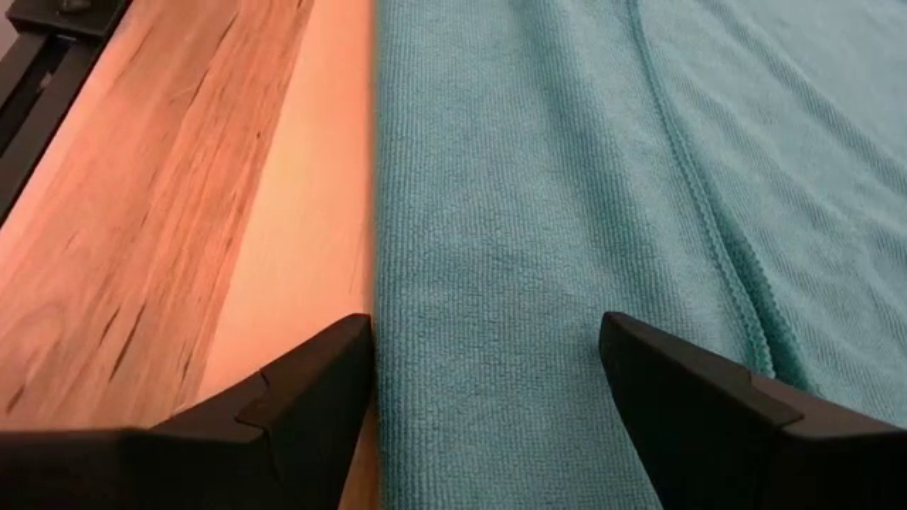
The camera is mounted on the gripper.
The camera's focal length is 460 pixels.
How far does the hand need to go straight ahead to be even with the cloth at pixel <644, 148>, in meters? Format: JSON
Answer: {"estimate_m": 0.056}
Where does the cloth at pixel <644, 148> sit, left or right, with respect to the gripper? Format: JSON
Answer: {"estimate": "right"}
